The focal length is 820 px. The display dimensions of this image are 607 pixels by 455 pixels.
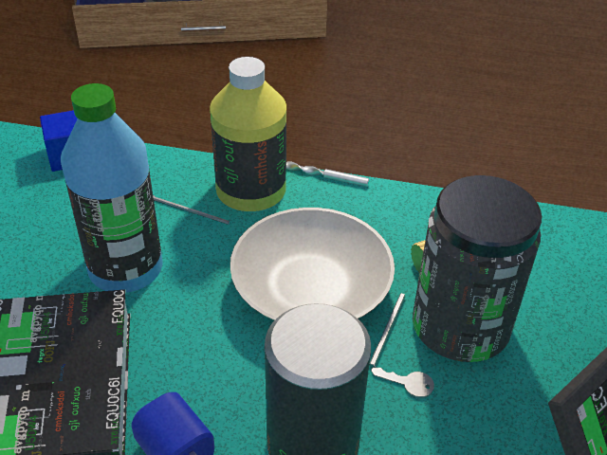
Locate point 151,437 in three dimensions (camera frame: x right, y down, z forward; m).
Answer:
(-0.102, 0.141, 0.550)

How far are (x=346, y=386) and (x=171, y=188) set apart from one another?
360 mm

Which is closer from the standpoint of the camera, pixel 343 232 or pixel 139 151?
pixel 139 151

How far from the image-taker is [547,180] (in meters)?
1.832

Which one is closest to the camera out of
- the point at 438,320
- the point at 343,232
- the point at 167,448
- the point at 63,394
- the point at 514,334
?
the point at 167,448

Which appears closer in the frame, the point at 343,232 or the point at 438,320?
the point at 438,320

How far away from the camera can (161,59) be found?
2157mm

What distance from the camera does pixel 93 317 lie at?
631 millimetres

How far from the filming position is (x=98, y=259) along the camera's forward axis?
0.664 metres

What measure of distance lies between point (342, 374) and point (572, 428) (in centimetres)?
13.6

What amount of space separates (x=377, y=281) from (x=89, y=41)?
5.507ft

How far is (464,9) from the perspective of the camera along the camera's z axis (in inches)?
93.57

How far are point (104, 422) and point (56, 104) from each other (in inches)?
61.97

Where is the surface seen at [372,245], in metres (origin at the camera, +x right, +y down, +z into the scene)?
(0.059, 0.016, 0.707)

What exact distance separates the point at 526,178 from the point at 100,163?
139.8cm

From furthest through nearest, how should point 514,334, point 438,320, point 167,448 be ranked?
point 514,334, point 438,320, point 167,448

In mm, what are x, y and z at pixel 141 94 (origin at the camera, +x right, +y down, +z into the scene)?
(-404, -333, 2041)

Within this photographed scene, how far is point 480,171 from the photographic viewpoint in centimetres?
185.1

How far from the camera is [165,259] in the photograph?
719 mm

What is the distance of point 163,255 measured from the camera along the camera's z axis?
72.2 cm

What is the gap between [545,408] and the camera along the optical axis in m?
0.616

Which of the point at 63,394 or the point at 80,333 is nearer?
the point at 63,394

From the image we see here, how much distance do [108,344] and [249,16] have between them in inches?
65.71
